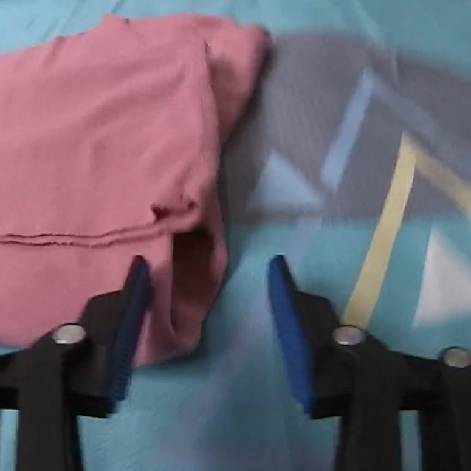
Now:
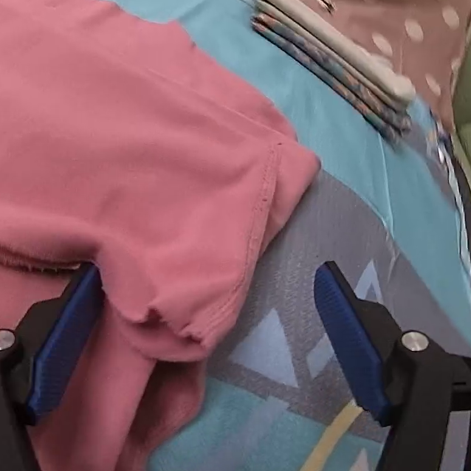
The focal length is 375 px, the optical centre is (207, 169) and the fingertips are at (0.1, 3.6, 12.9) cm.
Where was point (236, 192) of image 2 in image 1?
[183, 90]
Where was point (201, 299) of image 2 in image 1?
[182, 175]
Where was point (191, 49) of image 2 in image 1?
[128, 24]
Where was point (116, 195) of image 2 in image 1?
[99, 147]
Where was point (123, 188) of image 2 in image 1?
[101, 139]
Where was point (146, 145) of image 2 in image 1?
[104, 104]
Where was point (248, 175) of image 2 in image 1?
[187, 73]
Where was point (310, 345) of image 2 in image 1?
[320, 163]
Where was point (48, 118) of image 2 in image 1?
[41, 136]
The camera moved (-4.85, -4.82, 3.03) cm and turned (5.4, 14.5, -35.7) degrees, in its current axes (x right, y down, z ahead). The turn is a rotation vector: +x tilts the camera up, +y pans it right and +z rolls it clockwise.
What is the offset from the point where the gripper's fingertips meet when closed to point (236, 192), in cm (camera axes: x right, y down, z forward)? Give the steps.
Match in image 1: (183, 90)
Lens distortion: small
Corrected for the turn = (183, 90) rotated by (-5.4, -14.5, 35.7) degrees = (133, 94)
Shift in x = 133 − 236 = -103 px
Pixels from centre = 133 − 207 = -74 px
Depth = (focal length × move right − pixels from centre × move ahead) ÷ shift = (375 × (-4.85) − (-74) × 3.03) ÷ (-103) = (-1818.75 − (-224.22)) ÷ (-103) = -1594.53 ÷ (-103) = 15.5 cm
Right of the camera = (x − centre x) × depth ÷ focal length = (236 − 207) × 15.5 ÷ 375 = 1.2 cm
Down from the camera = (y − centre y) × depth ÷ focal length = (192 − 169) × 15.5 ÷ 375 = 1.0 cm
From the fingertips = (right, down, depth) − fingertips = (1.2, 1.0, 15.5) − (0.1, 3.6, 12.9) = (1.1, -2.6, 2.6) cm
Between the fingers? no
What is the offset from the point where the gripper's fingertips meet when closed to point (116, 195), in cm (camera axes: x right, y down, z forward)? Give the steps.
Match in image 1: (99, 147)
Lens distortion: small
Corrected for the turn = (99, 147) rotated by (-5.4, -14.5, 35.7) degrees = (21, 85)
Shift in y = 85 − 195 = -110 px
Pixels from centre = 85 − 169 = -84 px
Depth = (focal length × move down − pixels from centre × move ahead) ÷ shift = (375 × (-4.82) − (-84) × 3.03) ÷ (-110) = (-1807.5 − (-254.52)) ÷ (-110) = -1552.98 ÷ (-110) = 14.1 cm
Right of the camera = (x − centre x) × depth ÷ focal length = (116 − 207) × 14.1 ÷ 375 = -3.4 cm
Down from the camera = (y − centre y) × depth ÷ focal length = (195 − 169) × 14.1 ÷ 375 = 1.0 cm
From the fingertips = (right, down, depth) − fingertips = (-3.4, 1.0, 14.1) − (0.1, 3.6, 12.9) = (-3.5, -2.6, 1.2) cm
Between the fingers? no
